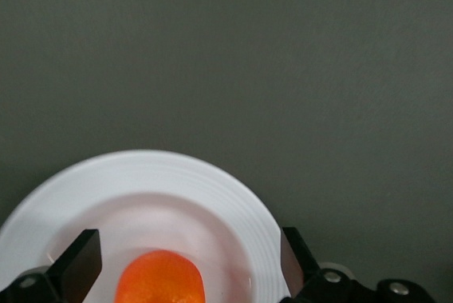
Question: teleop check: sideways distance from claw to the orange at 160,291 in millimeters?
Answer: 22 left

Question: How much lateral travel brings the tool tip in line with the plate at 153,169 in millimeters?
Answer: 31 left

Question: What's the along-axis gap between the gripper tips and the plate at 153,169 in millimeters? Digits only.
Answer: 59

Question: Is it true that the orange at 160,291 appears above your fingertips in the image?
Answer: Nope.

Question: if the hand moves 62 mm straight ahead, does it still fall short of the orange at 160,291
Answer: Nope.

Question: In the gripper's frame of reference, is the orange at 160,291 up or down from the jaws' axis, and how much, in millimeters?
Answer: 42 down

